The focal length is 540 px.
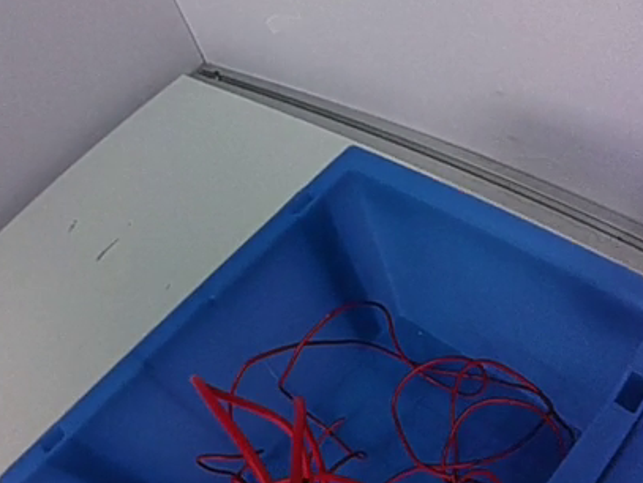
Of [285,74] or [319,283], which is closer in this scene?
[319,283]

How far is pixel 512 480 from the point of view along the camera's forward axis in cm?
22.3

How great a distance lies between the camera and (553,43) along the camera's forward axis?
0.893 feet

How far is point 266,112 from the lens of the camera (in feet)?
1.54

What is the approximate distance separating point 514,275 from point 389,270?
0.277 ft

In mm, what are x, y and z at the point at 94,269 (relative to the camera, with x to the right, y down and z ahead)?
(-180, 22, 404)

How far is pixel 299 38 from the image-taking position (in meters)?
0.45

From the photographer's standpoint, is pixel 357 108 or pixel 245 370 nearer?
pixel 245 370

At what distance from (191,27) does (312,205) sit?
0.44 meters

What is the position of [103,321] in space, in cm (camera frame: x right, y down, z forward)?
(-15.6, 5.7, 36.5)

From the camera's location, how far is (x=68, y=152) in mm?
529

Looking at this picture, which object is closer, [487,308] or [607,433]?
[607,433]

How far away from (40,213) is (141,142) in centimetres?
12.2

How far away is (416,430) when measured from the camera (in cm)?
25.4

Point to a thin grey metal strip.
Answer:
[514, 196]

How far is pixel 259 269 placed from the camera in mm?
211

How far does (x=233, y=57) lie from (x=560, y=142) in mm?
363

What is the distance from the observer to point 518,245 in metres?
0.17
